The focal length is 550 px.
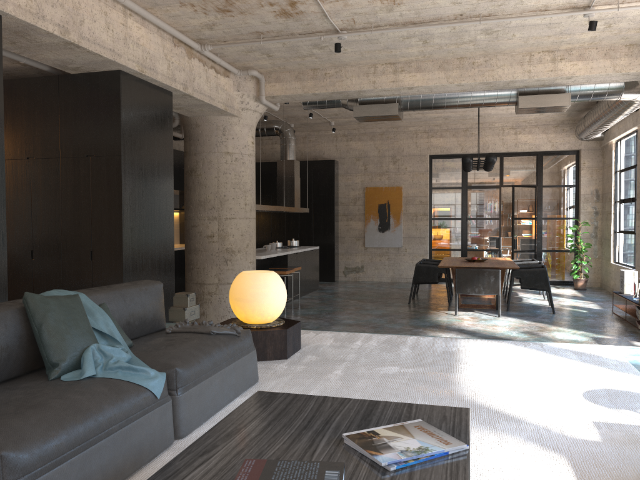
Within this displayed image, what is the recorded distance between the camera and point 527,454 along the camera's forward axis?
249 centimetres

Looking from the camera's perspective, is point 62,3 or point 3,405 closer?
point 3,405

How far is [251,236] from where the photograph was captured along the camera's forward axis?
837 cm

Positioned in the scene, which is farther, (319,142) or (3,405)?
(319,142)

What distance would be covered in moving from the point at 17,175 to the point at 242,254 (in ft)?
10.6

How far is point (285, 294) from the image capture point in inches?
174

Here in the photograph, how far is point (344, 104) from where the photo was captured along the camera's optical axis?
8.59 m

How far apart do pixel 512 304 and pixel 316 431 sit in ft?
28.7

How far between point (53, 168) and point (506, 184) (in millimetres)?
10386

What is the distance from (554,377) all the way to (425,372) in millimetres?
843

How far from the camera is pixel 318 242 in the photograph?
45.3ft

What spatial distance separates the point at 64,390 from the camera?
7.21 ft

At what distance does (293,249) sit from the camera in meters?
10.9

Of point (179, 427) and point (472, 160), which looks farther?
point (472, 160)

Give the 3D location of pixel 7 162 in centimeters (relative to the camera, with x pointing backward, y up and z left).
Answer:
(-589, 82, 333)

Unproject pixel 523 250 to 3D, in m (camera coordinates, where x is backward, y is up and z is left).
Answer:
(-12.85, -0.25, -4.72)

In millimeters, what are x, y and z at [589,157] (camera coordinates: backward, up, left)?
(-12489, 1866, -6063)

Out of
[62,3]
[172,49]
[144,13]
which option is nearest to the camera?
[62,3]

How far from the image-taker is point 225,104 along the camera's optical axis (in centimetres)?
754

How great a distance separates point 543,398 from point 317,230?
10.7 m

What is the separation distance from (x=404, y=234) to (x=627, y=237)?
15.9ft

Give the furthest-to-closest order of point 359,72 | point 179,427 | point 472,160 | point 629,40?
point 472,160
point 359,72
point 629,40
point 179,427

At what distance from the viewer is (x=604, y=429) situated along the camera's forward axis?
2.80m
